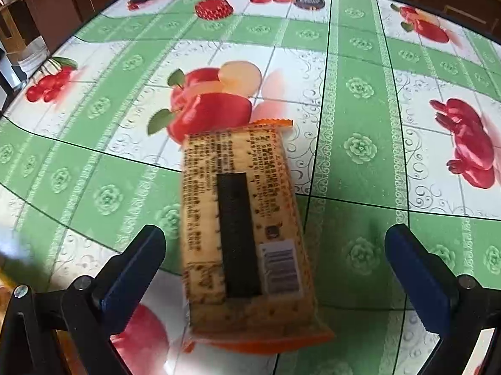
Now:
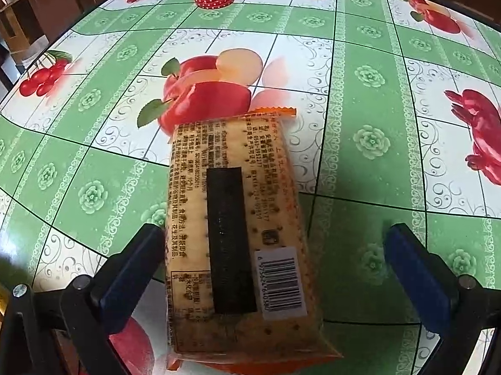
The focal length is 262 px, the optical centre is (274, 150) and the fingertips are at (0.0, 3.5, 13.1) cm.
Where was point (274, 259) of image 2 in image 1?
[276, 251]
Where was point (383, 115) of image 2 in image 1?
[371, 124]
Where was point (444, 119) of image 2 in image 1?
[428, 127]
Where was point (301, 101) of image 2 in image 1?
[297, 112]
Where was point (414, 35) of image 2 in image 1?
[404, 46]
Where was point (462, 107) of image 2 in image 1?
[445, 115]
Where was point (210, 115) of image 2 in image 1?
[216, 125]
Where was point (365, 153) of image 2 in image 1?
[354, 158]
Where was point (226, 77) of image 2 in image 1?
[228, 88]
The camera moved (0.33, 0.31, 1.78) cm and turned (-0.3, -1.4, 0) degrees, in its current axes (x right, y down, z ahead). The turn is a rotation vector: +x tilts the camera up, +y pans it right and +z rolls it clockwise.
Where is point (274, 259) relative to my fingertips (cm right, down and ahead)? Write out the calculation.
Same point in image 1: (276, 251)
Lens distortion: small
Without the rotation = (276, 251) rotated by (0.3, 1.4, 0) degrees = (282, 249)
Shift in y = 249 - 259 = -10 px
Pixels from centre = 249 - 150 = 99 px
Depth = (focal length * move down - pixels from centre * move ahead) / shift = (262 * 0.31 - 99 * 1.78) / (-10) = (81.22 - 176.22) / (-10) = -95 / (-10) = 9.5 cm
Right of the camera ~ 0.0 cm
Down from the camera ~ 4.2 cm
From the fingertips = (right, down, depth) - fingertips = (0.0, 4.2, 9.5) - (0.0, 3.5, 13.1) = (0.0, 0.7, -3.6) cm
Is that point where the fingertips would close? maybe
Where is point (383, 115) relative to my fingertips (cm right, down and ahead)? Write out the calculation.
Same point in image 1: (371, 124)
Lens distortion: small
Without the rotation = (371, 124) rotated by (0.3, 1.4, 0) degrees = (378, 122)
Shift in y = 122 - 115 = 7 px, too small to triangulate
Depth by eye ~ 15.2 cm
Right of the camera ~ 6.8 cm
Down from the camera ~ -2.2 cm
From the fingertips = (right, down, depth) - fingertips = (6.8, -2.2, 15.2) - (0.0, 3.5, 13.1) = (6.8, -5.7, 2.1) cm
Is that point where the fingertips would close? no
